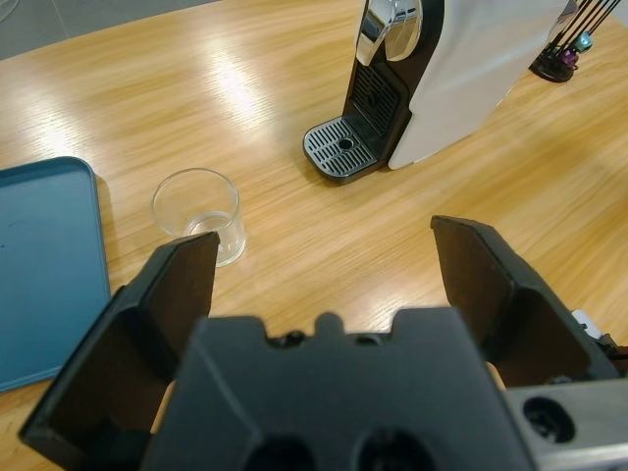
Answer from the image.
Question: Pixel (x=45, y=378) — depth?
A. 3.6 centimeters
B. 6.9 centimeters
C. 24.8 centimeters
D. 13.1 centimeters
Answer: C

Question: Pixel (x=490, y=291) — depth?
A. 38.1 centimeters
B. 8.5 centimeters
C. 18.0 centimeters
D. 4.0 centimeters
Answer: B

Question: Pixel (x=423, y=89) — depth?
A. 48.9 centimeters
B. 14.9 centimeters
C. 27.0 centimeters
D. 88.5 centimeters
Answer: C

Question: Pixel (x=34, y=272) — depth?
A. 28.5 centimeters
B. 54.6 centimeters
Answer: A

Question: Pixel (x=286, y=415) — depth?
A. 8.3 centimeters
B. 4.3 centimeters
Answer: B

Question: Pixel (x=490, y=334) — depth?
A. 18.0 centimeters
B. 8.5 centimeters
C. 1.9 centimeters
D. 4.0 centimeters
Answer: B

